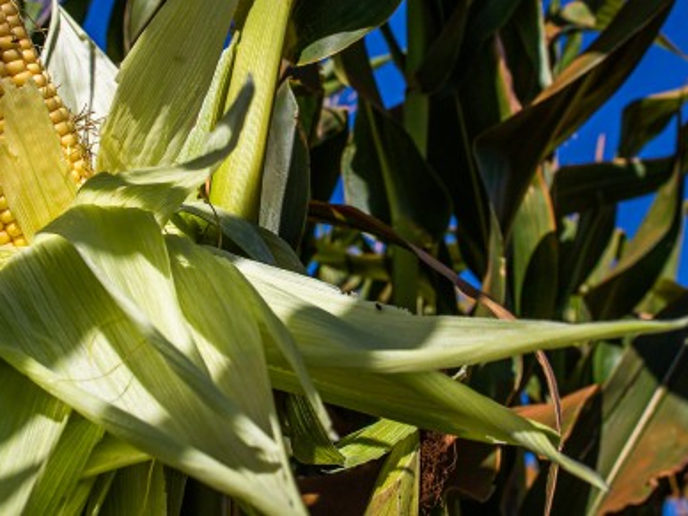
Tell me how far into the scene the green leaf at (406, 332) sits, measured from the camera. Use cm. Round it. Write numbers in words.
Fifty-four centimetres

